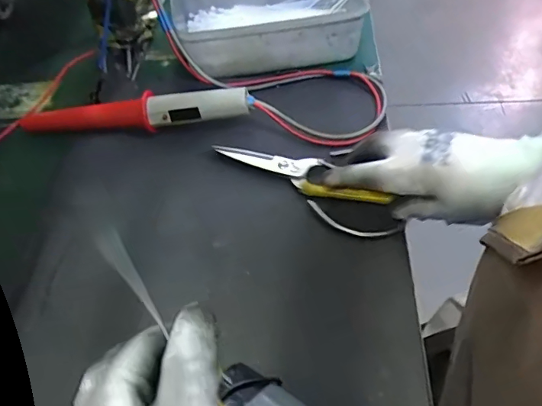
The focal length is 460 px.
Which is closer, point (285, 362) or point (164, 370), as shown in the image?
point (164, 370)

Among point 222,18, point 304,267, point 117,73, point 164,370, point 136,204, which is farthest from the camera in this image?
point 222,18

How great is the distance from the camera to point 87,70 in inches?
22.88

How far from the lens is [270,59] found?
1.774ft

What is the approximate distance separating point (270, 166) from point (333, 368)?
0.650 ft

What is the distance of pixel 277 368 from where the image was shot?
338 mm

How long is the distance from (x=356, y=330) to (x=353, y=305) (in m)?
0.02

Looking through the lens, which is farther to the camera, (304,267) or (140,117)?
(140,117)

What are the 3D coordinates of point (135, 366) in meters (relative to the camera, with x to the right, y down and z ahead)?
(-0.062, 0.075, 0.212)

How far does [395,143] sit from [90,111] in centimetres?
32.6

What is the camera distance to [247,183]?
43.7 centimetres

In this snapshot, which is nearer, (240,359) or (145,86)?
(240,359)

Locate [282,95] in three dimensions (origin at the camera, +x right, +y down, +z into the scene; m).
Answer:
(0.013, -0.123, 0.531)

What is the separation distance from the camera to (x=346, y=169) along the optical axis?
39.2 cm

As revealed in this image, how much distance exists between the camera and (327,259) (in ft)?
1.27

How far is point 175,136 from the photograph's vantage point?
493 millimetres

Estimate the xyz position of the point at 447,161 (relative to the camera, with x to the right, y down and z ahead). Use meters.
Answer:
(0.131, -0.031, 0.343)

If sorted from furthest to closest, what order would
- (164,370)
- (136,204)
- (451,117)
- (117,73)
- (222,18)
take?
(451,117)
(222,18)
(117,73)
(136,204)
(164,370)

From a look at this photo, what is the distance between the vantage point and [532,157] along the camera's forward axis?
32.6 centimetres

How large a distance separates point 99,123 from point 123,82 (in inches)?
3.46

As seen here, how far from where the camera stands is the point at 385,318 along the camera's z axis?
0.35 m

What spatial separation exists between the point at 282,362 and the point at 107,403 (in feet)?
0.56

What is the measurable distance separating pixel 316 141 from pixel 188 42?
18.4cm
